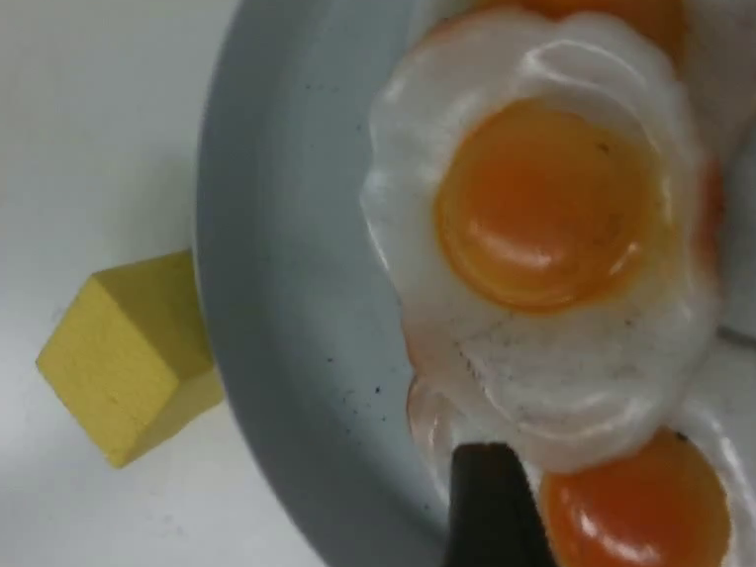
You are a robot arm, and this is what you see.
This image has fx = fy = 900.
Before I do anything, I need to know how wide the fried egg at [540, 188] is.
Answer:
approx. 0.069 m
